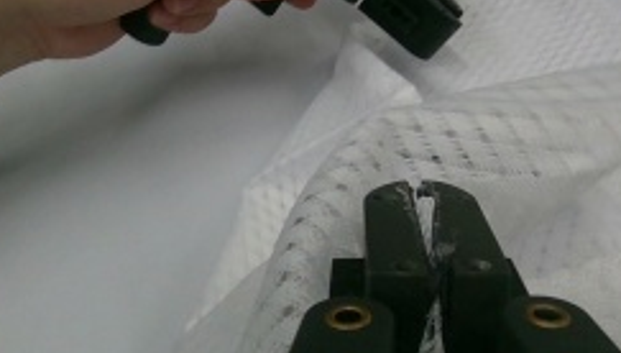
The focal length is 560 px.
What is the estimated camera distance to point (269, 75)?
1.018ft

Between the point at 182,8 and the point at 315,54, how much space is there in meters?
0.08

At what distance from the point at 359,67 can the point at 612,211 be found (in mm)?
128

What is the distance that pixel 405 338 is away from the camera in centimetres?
7.9

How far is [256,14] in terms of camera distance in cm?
34.4

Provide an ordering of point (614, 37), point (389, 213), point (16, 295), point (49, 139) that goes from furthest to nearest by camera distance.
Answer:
point (49, 139) > point (16, 295) > point (614, 37) > point (389, 213)

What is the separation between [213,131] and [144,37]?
5.5 centimetres

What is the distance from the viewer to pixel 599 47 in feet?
0.81

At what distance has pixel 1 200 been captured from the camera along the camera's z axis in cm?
32.7

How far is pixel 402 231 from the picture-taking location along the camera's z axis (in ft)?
0.30

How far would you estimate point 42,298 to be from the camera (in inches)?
10.92

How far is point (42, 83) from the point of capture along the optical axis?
37.8 centimetres

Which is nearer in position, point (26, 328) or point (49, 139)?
point (26, 328)

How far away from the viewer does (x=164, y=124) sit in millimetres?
317

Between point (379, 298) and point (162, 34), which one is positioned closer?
point (379, 298)

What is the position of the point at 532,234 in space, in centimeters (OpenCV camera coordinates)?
(7.7, 2.0, 18.4)

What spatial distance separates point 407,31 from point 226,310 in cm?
14.0

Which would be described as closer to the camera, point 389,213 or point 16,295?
point 389,213

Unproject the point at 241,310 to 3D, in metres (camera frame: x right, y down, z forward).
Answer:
(-0.026, 0.053, 0.222)

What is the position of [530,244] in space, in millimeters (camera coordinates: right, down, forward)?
(76, 23, 183)

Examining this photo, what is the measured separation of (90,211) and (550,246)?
22.6cm

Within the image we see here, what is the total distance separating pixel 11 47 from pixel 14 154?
0.10 metres

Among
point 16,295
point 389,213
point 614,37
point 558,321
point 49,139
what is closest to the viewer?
point 558,321
